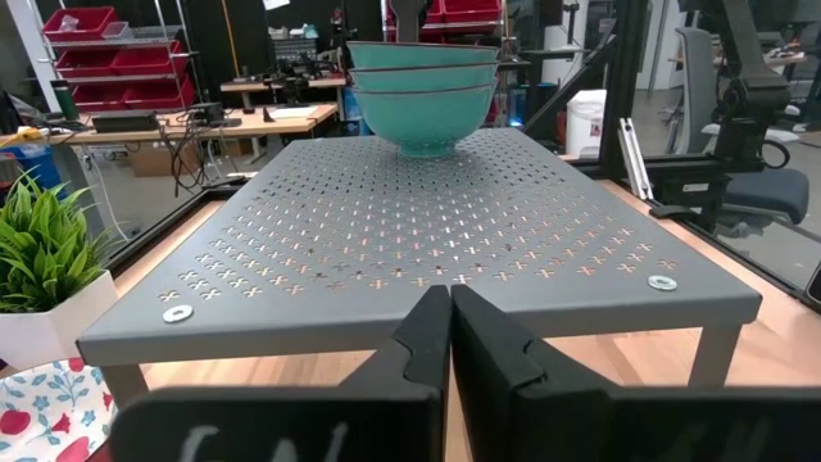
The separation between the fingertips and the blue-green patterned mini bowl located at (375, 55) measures 9.1 in.
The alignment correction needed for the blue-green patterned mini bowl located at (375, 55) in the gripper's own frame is 1.5 in left and 2.9 in up.
